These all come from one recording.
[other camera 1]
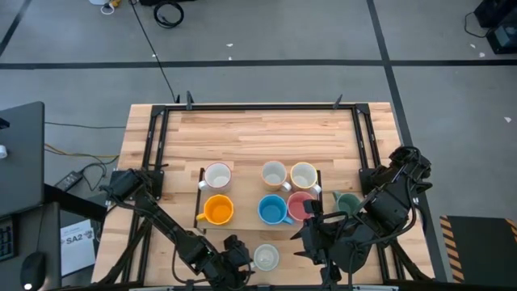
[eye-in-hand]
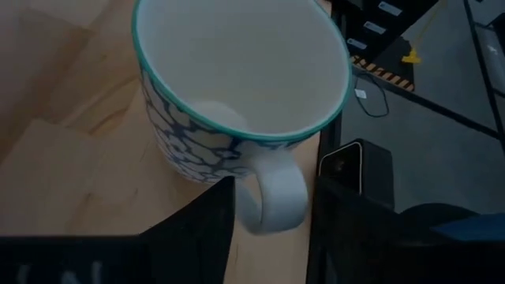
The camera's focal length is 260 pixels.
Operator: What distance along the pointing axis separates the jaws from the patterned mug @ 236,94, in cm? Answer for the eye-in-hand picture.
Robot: 5.9
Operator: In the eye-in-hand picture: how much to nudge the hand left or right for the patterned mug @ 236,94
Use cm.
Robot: left: 2.1
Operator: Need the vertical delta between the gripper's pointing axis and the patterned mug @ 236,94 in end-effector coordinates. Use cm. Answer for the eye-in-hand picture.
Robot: up: 3.1
